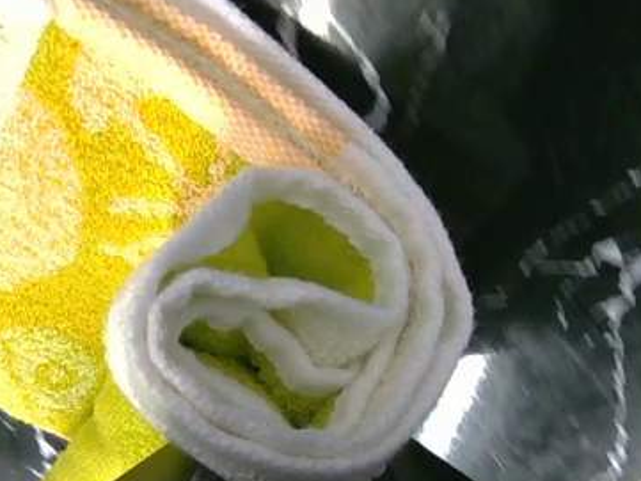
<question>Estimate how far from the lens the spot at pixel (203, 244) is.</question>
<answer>10.2 centimeters</answer>
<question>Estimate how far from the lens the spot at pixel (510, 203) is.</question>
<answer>11.6 centimeters</answer>
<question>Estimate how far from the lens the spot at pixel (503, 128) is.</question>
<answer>11.0 centimeters</answer>
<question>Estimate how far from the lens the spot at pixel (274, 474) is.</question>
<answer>9.4 centimeters</answer>
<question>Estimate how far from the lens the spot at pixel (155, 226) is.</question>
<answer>12.6 centimeters</answer>
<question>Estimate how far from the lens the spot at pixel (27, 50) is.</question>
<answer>11.6 centimeters</answer>
